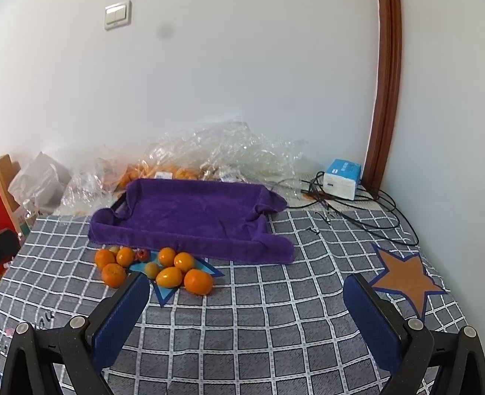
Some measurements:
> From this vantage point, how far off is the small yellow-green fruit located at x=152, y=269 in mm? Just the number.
325
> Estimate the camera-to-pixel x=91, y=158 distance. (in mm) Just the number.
655
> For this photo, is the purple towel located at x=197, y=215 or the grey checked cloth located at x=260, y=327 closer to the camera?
grey checked cloth
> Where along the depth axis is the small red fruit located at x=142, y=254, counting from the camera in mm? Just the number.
358
